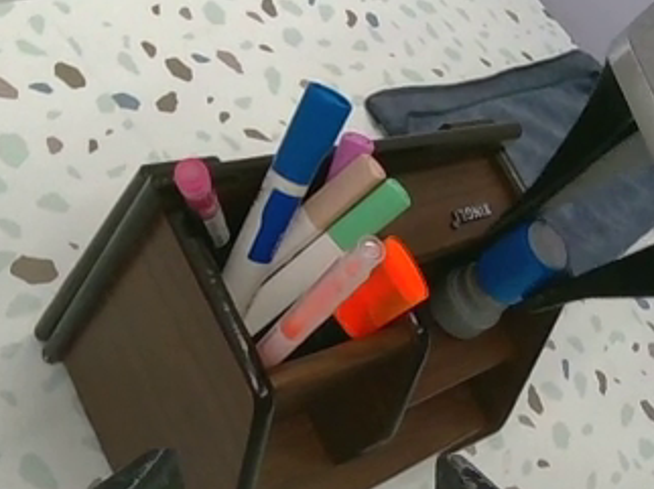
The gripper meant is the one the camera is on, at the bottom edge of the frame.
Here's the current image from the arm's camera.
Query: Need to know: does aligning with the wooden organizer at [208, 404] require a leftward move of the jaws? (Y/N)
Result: Y
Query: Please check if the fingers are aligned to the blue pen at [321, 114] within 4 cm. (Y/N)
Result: Y
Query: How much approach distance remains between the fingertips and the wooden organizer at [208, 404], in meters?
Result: 0.083 m
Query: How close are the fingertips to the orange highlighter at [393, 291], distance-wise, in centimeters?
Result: 14.2 cm
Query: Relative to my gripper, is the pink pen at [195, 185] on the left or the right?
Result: left
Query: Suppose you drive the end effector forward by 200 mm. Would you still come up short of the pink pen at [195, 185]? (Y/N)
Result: N
